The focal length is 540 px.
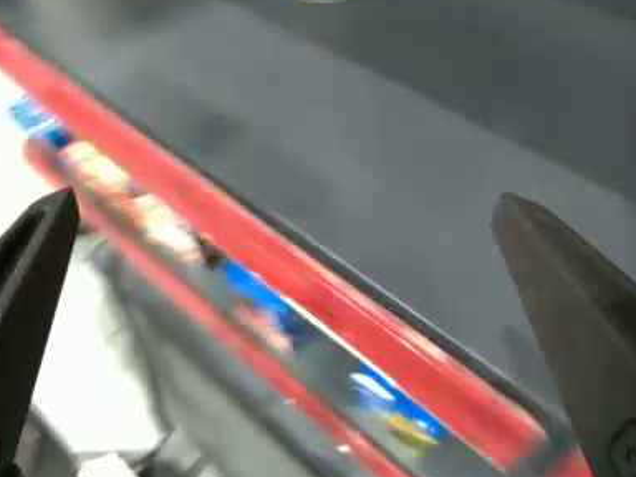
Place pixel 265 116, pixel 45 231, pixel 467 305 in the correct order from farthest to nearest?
pixel 265 116
pixel 467 305
pixel 45 231

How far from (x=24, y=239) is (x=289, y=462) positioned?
2.889ft

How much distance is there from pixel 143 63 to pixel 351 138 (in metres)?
0.178

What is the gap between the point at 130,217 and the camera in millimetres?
728

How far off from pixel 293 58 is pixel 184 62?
0.276 ft

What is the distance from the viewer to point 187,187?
36.2 centimetres

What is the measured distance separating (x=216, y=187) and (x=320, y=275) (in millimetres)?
92

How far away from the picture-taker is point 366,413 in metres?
0.605

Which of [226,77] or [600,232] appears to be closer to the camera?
[600,232]

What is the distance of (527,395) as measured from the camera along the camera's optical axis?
11.20 inches

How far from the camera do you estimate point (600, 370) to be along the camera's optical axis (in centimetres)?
9.2

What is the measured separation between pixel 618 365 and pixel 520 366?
0.707 ft

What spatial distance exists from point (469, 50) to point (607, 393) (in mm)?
340

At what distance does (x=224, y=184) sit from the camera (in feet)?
1.150

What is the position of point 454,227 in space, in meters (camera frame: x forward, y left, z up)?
(0.327, -0.078, 0.007)

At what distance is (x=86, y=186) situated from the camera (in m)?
0.747

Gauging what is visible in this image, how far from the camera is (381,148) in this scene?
0.354 metres

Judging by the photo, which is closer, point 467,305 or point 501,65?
point 467,305

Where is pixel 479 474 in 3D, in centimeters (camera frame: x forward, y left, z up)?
(60.3, -16.8, -25.0)

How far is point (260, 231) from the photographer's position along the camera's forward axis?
13.29 inches

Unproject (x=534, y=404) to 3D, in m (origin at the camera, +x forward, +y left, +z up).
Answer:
(0.283, -0.105, -0.082)

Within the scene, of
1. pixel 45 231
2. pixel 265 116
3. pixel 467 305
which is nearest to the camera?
pixel 45 231

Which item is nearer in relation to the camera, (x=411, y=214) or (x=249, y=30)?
(x=411, y=214)
